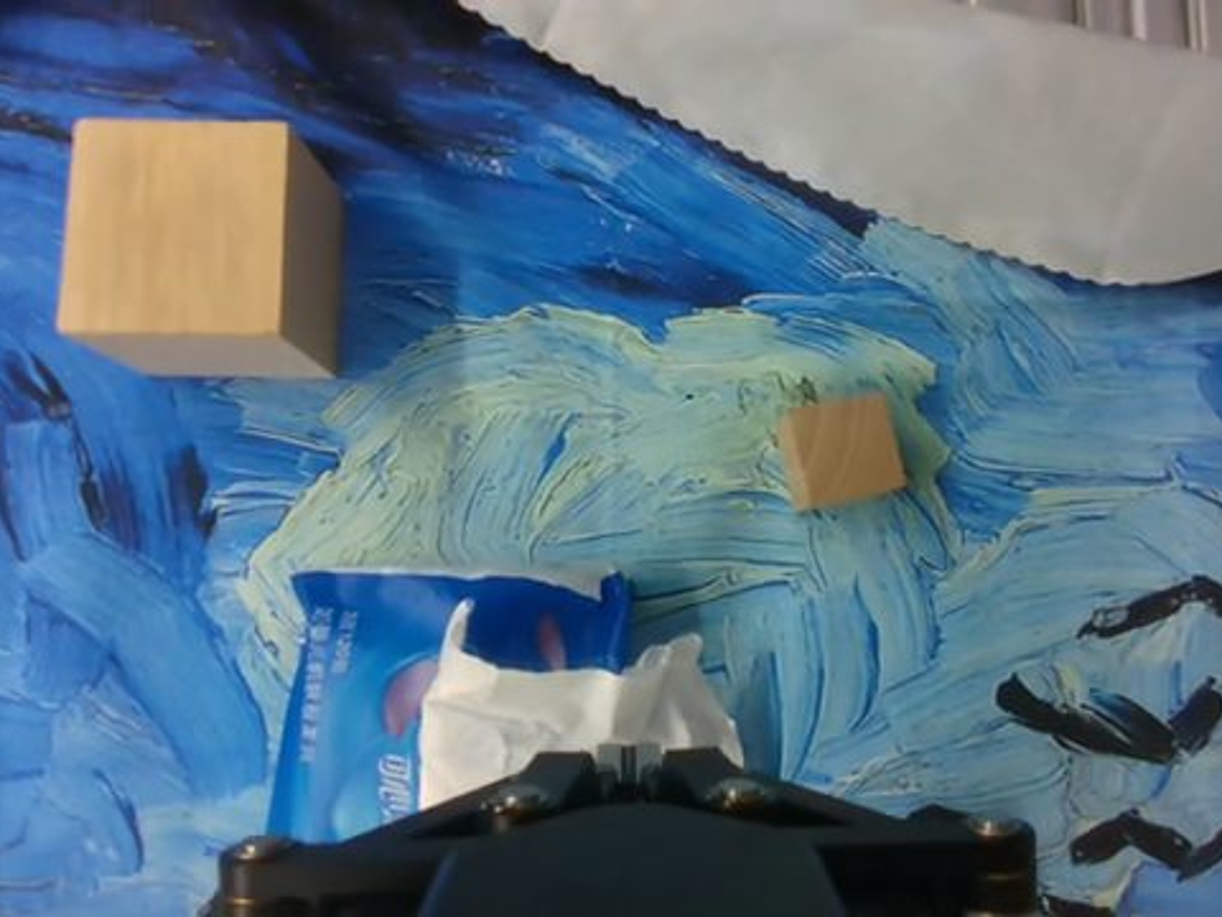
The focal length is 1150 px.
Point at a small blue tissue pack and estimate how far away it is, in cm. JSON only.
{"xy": [350, 727], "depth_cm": 29.7}
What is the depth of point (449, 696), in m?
0.29
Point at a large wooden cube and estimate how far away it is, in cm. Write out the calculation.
Position in the image: (202, 243)
Endpoints: (63, 245), (341, 250)
Size in the image = √((341 − 63)² + (250 − 245)²) = 278 px
Real size ≈ 7.7 cm
Distance from the camera = focal length × real size ÷ size in the image = 1150 × 7.7 ÷ 278 = 31.9 cm
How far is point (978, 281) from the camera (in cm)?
36.9
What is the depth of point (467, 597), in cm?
30.5
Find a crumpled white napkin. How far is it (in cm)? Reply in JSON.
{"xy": [566, 719], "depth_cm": 29.0}
